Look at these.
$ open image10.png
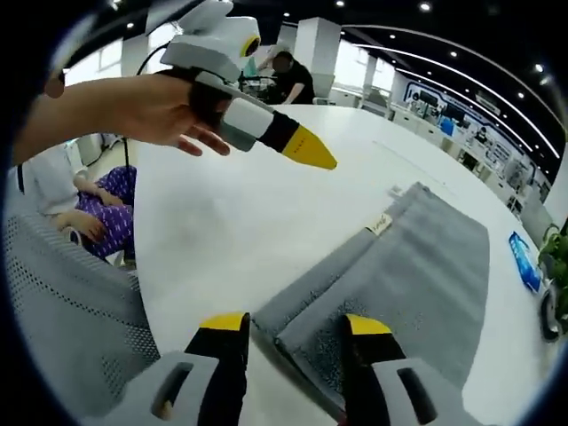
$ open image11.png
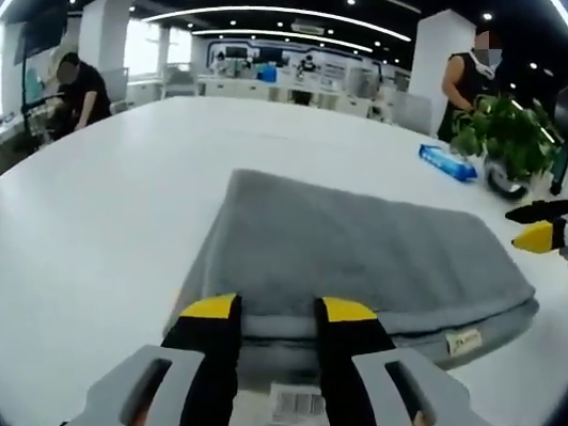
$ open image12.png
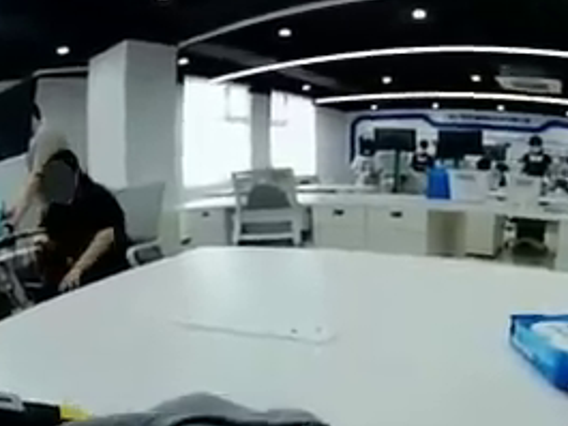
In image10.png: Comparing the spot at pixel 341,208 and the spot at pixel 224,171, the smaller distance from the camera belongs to the spot at pixel 341,208.
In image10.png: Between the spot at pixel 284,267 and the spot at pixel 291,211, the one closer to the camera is the spot at pixel 284,267.
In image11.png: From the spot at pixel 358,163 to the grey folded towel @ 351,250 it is 27.0 cm.
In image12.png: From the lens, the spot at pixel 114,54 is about 412.6 cm away.
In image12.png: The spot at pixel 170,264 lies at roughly 122.8 cm from the camera.
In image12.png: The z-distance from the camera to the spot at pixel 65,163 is 217.3 cm.
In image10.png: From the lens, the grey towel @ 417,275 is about 14.7 cm away.
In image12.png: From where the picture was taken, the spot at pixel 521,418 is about 32.9 cm away.
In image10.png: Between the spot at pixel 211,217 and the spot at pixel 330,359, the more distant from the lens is the spot at pixel 211,217.
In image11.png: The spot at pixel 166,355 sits 5.5 cm from the camera.
